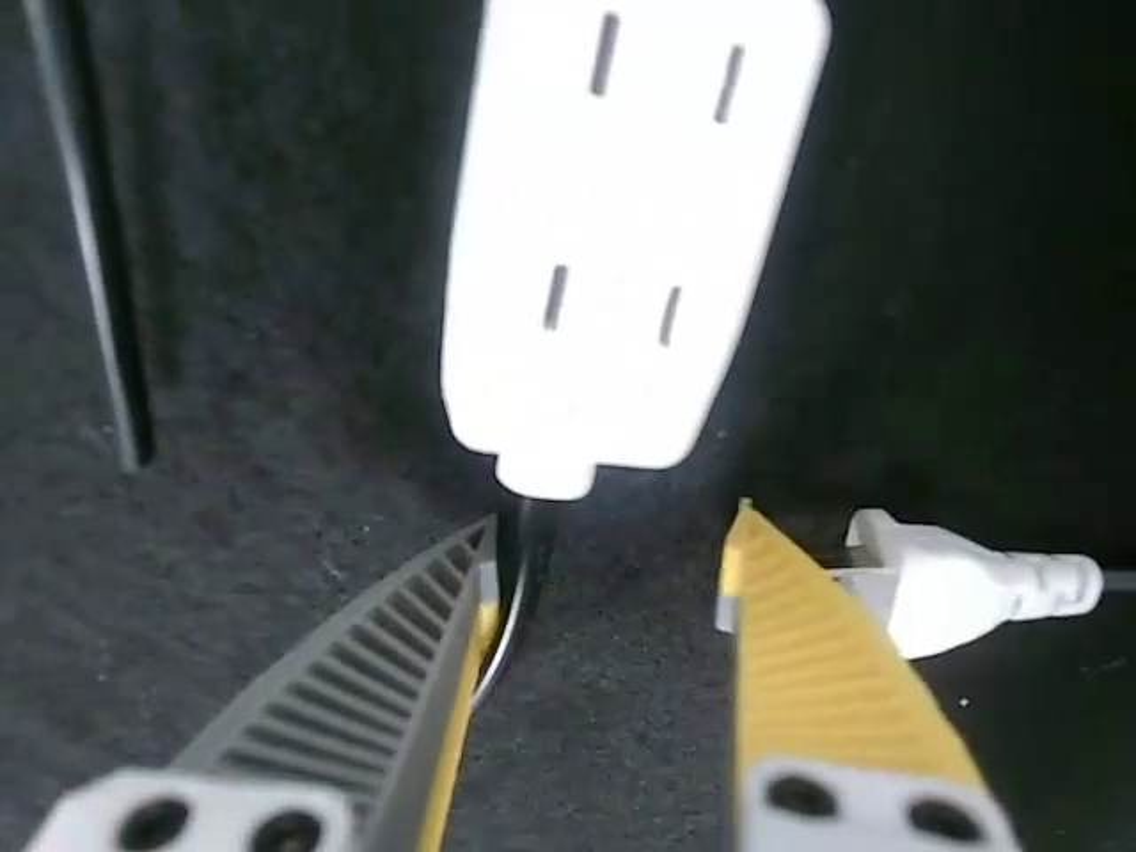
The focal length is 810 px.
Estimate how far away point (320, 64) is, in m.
0.087
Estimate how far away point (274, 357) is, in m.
0.104
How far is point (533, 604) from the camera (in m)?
0.129
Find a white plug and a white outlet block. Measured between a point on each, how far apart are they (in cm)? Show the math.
White plug: at (968, 588), depth ≈ 11.9 cm
White outlet block: at (631, 233), depth ≈ 8.0 cm
Difference across the image ≈ 6.9 cm
Depth difference = 11.9 - 8.0 = 3.9 cm
Distance = √(difference across the image² + depth difference²) = √(6.9² + 3.9²) = 7.9 cm
